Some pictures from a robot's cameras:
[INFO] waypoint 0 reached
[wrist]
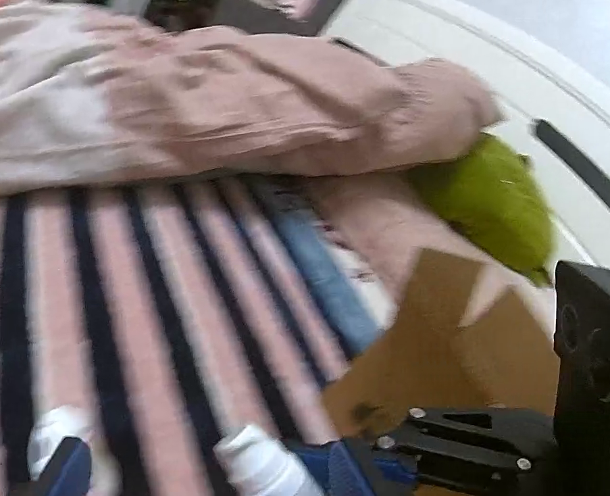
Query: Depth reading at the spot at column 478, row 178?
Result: 74 cm
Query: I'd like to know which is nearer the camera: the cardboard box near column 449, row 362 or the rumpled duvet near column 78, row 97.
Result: The cardboard box
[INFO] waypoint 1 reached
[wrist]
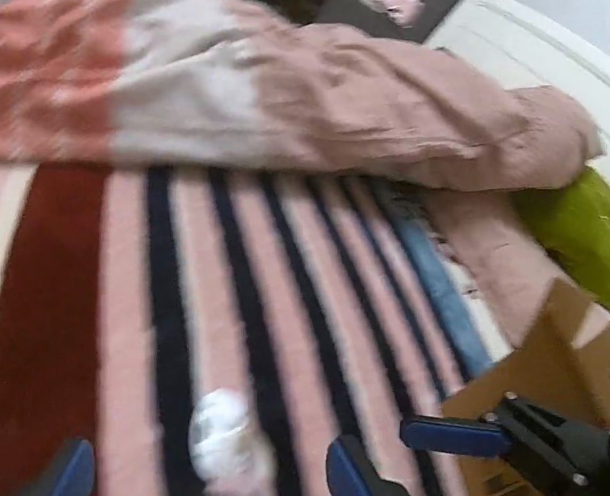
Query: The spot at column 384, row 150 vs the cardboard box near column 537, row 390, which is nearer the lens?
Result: The cardboard box near column 537, row 390
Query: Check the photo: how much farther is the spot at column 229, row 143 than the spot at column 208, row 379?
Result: 16 cm
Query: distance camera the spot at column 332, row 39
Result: 57 cm
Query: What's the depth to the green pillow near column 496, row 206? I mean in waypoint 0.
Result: 72 cm
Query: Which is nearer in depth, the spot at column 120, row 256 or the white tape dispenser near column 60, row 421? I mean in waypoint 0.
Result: The white tape dispenser near column 60, row 421
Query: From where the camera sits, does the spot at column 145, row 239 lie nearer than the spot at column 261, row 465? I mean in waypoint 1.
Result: No
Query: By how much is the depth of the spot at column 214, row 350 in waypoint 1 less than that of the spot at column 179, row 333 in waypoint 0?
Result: 6 cm
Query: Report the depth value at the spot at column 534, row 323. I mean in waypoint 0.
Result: 36 cm
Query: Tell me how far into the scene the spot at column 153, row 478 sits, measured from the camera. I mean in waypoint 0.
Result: 22 cm
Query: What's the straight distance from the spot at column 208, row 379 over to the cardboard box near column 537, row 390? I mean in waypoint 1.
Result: 25 cm
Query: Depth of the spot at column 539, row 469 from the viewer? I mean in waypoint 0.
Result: 13 cm
